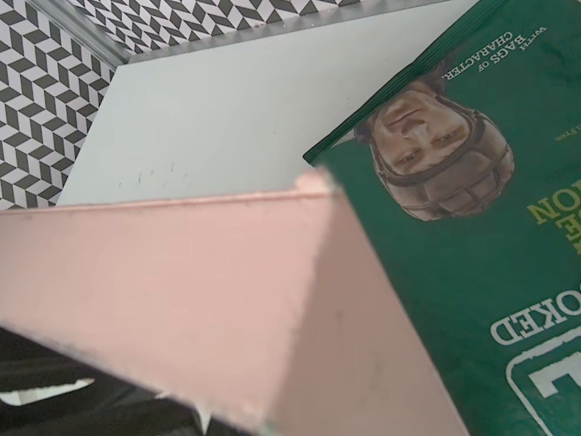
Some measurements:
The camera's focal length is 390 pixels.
From this vantage point, how far off is the spot at pixel (562, 18) (inches)?
Answer: 11.1
In terms of distance to the camera, which is greater: the spot at pixel (83, 63) or the spot at pixel (258, 46)?
Answer: spot at pixel (83, 63)
i need the depth for the spot at pixel (352, 147)
Answer in inches.
Answer: 12.5
Quick check: how far is the spot at pixel (160, 41) from the spot at pixel (352, 147) (inches)?
Answer: 14.9
how much behind the spot at pixel (271, 194) is the spot at pixel (478, 259)
Answer in inches.
Answer: 7.2
